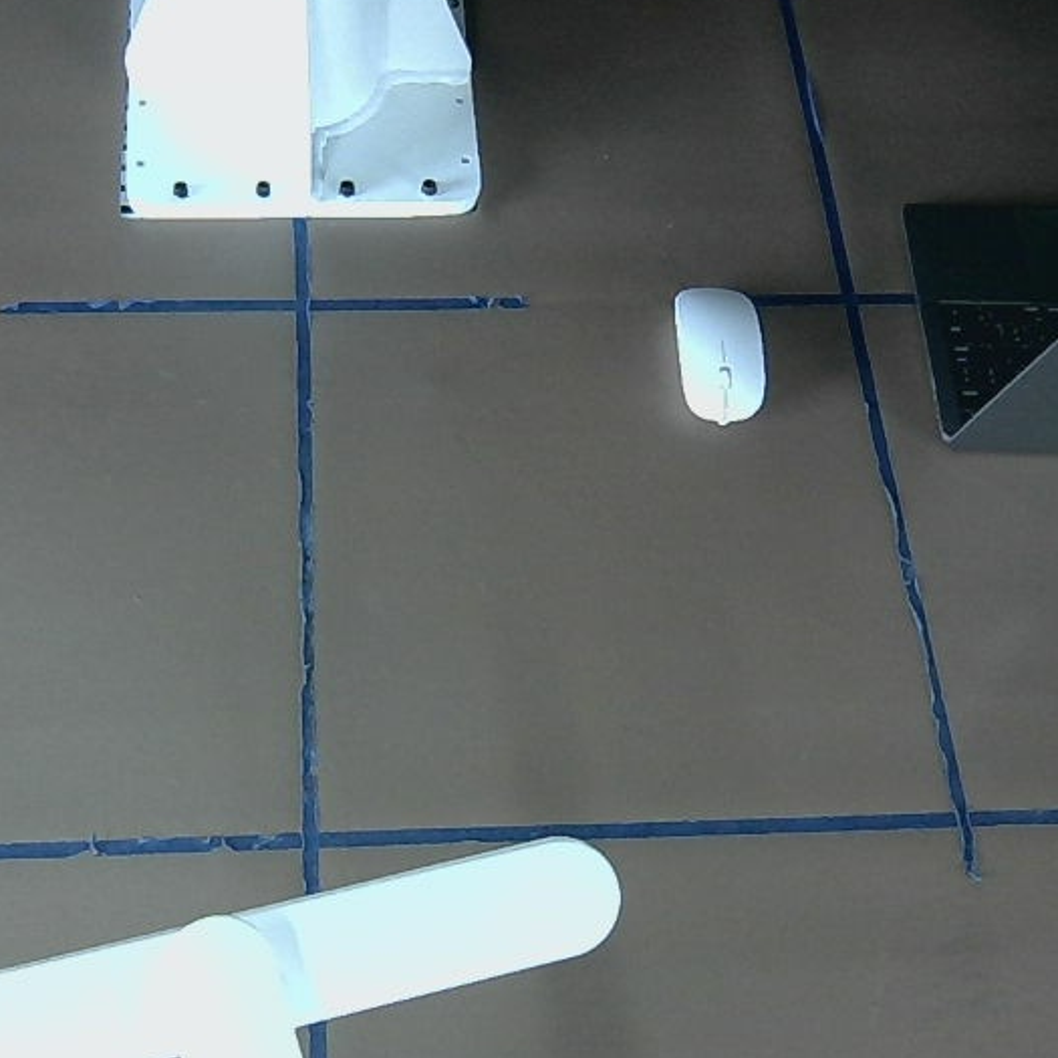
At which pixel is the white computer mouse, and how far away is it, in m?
(718, 331), 0.975 m
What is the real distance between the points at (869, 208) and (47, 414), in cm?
63.5
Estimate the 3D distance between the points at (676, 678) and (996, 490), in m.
0.279
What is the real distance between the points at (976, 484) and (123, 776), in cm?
61.1
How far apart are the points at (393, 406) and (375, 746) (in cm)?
25.3
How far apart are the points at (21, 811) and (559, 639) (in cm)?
35.2
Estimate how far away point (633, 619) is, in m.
0.909
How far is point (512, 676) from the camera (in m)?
0.884
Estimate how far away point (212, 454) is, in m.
0.942
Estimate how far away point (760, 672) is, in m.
0.892
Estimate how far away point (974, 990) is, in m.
0.817
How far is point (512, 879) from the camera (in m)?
0.479
